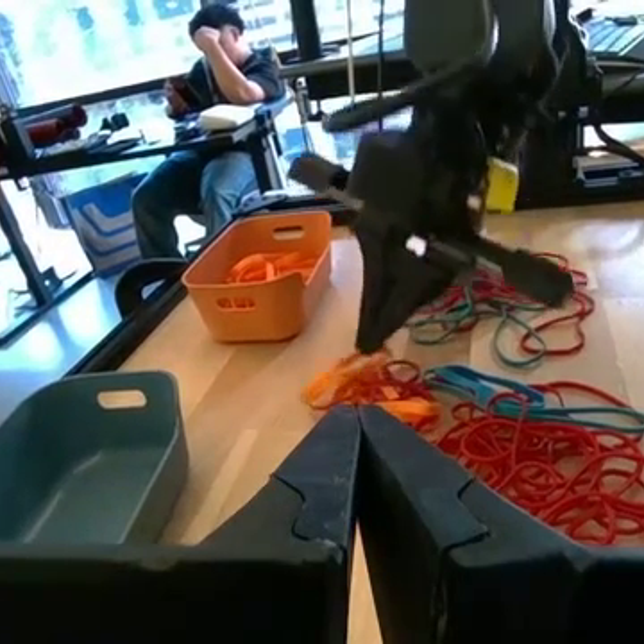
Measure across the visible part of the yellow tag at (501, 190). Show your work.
Real size: about 2.9 cm
Edges: (499, 211), (504, 161)
Size in the image = sqrt((504 - 499)^2 + (211 - 161)^2) = 50 px
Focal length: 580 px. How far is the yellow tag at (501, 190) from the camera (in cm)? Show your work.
Depth = focal length * real size / size in the image = 580 * 2.9 / 50 = 33.6 cm
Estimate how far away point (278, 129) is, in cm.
210.9
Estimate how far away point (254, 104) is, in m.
2.084
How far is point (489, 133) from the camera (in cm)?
30.2
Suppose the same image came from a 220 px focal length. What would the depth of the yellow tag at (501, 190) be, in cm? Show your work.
Depth = focal length * real size / size in the image = 220 * 2.9 / 50 = 12.8 cm
